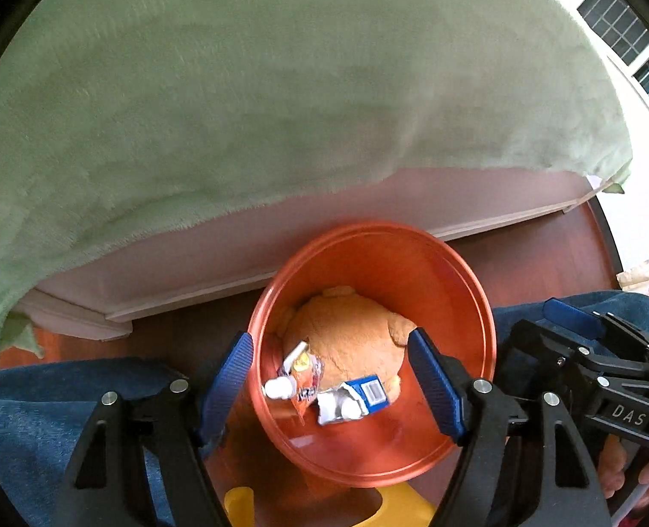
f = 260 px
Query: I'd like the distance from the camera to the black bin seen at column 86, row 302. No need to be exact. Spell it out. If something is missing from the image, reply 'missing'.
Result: missing
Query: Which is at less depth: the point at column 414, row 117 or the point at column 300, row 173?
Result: The point at column 414, row 117.
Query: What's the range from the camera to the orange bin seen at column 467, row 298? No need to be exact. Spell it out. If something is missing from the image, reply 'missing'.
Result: Twenty-five centimetres.
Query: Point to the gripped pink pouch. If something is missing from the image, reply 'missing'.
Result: missing
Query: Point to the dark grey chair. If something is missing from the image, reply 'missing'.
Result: missing
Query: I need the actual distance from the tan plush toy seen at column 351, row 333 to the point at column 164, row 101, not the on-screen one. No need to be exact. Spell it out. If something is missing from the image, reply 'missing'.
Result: Thirty-one centimetres.
